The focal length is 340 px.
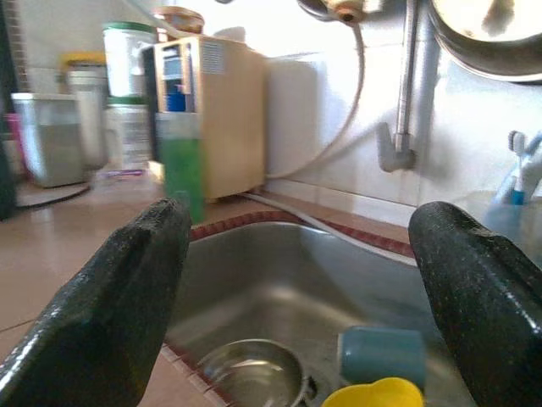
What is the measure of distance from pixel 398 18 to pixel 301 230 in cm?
35.8

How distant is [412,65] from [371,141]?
0.133m

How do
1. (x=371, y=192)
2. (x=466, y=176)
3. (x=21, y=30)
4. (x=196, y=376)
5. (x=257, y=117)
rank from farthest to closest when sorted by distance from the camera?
1. (x=21, y=30)
2. (x=257, y=117)
3. (x=371, y=192)
4. (x=466, y=176)
5. (x=196, y=376)

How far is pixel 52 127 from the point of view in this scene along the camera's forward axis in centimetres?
74.0

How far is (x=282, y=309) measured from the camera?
1.935 feet

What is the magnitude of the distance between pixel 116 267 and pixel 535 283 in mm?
77

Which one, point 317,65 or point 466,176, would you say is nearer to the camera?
point 466,176

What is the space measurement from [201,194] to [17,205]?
12.74 inches

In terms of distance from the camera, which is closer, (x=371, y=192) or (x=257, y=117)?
(x=371, y=192)

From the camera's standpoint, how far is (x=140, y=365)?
0.066 m

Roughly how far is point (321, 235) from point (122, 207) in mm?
368

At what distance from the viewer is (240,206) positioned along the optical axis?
64.1 cm

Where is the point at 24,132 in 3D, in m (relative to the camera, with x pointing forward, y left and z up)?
(0.730, 0.538, 0.149)

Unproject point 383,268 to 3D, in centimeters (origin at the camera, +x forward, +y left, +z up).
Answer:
(48.7, -15.8, -9.6)

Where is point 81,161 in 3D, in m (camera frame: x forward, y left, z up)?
(0.802, 0.455, 0.095)

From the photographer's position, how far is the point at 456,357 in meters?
0.076

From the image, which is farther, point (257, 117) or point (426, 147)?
point (257, 117)

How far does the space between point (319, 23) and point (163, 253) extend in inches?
24.61

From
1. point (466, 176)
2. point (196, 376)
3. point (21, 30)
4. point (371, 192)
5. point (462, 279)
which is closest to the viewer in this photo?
point (462, 279)

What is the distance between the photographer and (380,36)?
0.525m

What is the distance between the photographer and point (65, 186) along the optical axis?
78.1 cm

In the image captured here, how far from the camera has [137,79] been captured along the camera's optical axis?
773 millimetres

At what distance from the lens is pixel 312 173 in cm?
66.1
